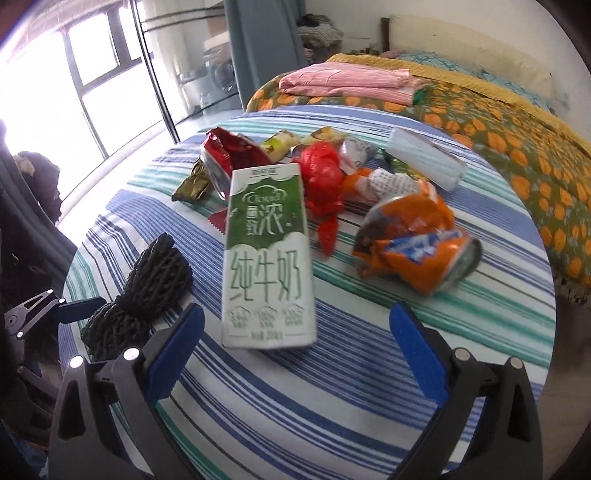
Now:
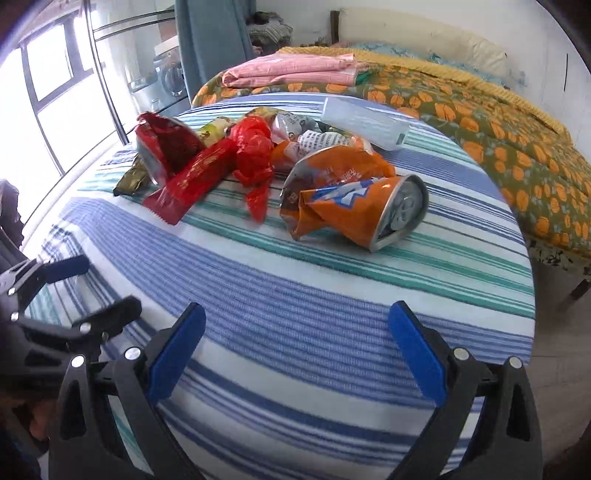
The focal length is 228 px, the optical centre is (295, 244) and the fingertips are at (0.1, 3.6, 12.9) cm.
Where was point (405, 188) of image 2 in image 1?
[466, 251]
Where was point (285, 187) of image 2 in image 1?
[360, 231]
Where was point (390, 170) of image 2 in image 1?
[449, 217]
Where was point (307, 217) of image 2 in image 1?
[378, 263]
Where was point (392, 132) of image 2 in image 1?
[452, 171]
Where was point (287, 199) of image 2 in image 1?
[360, 242]
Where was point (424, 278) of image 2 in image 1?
[465, 324]
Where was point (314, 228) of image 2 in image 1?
[382, 272]
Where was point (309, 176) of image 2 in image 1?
[383, 223]
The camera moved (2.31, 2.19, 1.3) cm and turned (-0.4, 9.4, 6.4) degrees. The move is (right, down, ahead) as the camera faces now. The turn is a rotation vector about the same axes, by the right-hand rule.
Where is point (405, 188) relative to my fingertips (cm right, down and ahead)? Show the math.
Same point in image 1: (466, 251)
Lens distortion: noticeable, but triangulation still works here
Without the rotation = (466, 251) rotated by (0.4, -9.4, -6.4) degrees = (413, 234)
Parallax in y = 234 - 188 = 46 px
Pixels from centre = 234 - 244 = -10 px
Depth = (focal length * move down - pixels from centre * move ahead) / parallax = (228 * 2.19 - (-10) * 1.3) / 46 = (499.32 - (-13)) / 46 = 512.32 / 46 = 11.1 cm
Right of the camera ≈ 5.9 cm
Down from the camera ≈ -3.0 cm
Offset = (right, down, depth) - fingertips = (5.9, -3.0, 11.1) - (0.1, 3.6, 12.9) = (5.8, -6.6, -1.8) cm
Between the fingers? no
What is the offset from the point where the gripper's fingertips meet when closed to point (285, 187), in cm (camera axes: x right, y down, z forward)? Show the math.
Same point in image 1: (360, 231)
Lens distortion: small
Without the rotation = (360, 231) rotated by (0.4, -9.4, -6.4) degrees = (319, 225)
Parallax in y = 225 - 187 = 38 px
Pixels from centre = 225 - 244 = -19 px
Depth = (focal length * move down - pixels from centre * move ahead) / parallax = (228 * 2.19 - (-19) * 1.3) / 38 = (499.32 - (-24.7)) / 38 = 524.02 / 38 = 13.8 cm
Right of the camera = (x - centre x) * depth / focal length = (285 - 295) * 13.8 / 228 = -0.6 cm
Down from the camera = (y - centre y) * depth / focal length = (187 - 244) * 13.8 / 228 = -3.5 cm
Offset = (right, down, depth) - fingertips = (-0.6, -3.5, 13.8) - (0.1, 3.6, 12.9) = (-0.7, -7.1, 0.9) cm
Between the fingers? no
